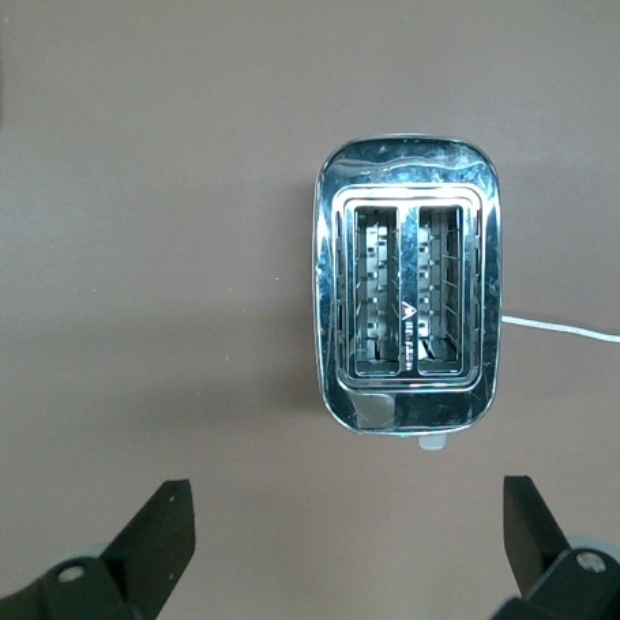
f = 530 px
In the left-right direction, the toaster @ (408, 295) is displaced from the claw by 3.3 cm to the right.
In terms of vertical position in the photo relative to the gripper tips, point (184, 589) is further down.
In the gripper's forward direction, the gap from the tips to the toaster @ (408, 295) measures 27.2 cm.
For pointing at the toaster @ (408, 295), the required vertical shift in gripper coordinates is up.
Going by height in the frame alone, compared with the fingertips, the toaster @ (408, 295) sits higher.
